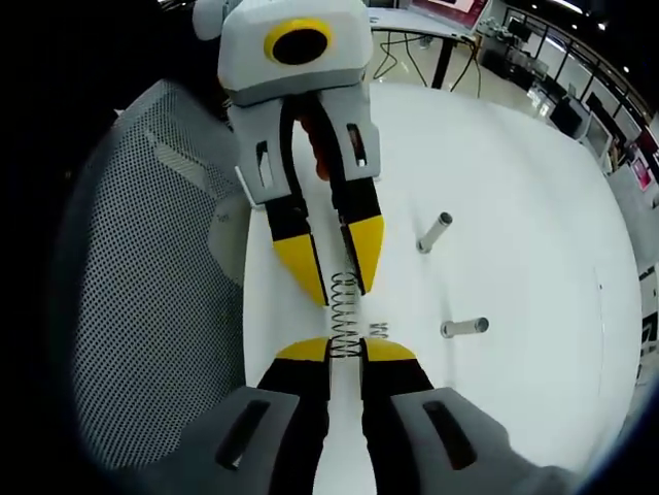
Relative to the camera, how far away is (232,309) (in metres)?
0.210

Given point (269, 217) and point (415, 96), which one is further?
point (415, 96)

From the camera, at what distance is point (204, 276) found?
7.30 inches

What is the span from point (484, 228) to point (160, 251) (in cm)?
33.8

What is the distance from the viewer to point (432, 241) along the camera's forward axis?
0.611ft

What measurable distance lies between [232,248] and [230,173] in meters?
0.090

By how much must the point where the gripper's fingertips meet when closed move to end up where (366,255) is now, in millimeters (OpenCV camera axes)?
(12, -56, -1)

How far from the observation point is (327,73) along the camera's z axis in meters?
0.082

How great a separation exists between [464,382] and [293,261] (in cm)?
19.1

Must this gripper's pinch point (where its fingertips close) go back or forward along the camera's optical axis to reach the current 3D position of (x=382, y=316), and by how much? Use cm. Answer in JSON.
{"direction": "forward", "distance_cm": 5.9}

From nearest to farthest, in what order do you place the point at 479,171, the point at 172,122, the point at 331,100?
the point at 331,100, the point at 172,122, the point at 479,171

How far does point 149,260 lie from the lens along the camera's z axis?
130 mm

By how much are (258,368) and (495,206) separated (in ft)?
1.095

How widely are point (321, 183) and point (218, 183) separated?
0.121 meters

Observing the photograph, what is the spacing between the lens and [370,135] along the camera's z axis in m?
0.113

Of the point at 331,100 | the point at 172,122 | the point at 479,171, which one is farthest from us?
the point at 479,171

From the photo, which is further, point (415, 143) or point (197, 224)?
point (415, 143)

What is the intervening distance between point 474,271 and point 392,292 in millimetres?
95

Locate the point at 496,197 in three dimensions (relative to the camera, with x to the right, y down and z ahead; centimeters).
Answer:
(22.2, -6.7, 23.9)

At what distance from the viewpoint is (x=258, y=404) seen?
0.164 ft

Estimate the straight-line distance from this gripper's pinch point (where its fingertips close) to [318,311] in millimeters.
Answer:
66

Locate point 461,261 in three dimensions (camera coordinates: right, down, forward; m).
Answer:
(0.131, 0.017, 0.203)

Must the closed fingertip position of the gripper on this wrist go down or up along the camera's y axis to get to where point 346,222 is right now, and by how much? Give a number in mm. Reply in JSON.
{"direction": "up", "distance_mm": 75}

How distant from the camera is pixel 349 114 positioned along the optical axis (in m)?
0.107

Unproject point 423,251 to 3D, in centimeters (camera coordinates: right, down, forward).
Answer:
(8.6, 0.5, 20.5)

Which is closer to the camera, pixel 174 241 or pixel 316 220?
pixel 174 241

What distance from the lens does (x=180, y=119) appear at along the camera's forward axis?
15.1cm
